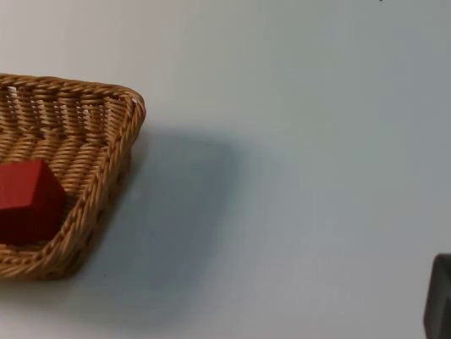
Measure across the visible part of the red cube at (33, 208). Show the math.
Real size ≈ 6.7 cm
Opposite edges: (33, 161), (33, 241)
Size in the image = 241 - 161 = 80 px
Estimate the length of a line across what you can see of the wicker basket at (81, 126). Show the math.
Real size ≈ 18.1 cm
Opposite edges: (72, 80), (72, 273)
Size in the image = 273 - 80 = 193 px
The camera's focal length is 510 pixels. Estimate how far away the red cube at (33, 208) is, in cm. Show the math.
Distance = focal length × real size / size in the image = 510 × 6.7 / 80 = 42.7 cm
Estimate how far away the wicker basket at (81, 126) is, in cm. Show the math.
Distance = focal length × real size / size in the image = 510 × 18.1 / 193 = 47.8 cm
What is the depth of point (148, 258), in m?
0.443
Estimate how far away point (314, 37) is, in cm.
62.5
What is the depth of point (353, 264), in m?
0.425
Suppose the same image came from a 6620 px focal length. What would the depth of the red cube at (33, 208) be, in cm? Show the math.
Distance = focal length × real size / size in the image = 6620 × 6.7 / 80 = 554.4 cm
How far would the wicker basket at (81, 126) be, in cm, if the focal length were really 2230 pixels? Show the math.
Distance = focal length × real size / size in the image = 2230 × 18.1 / 193 = 209.1 cm
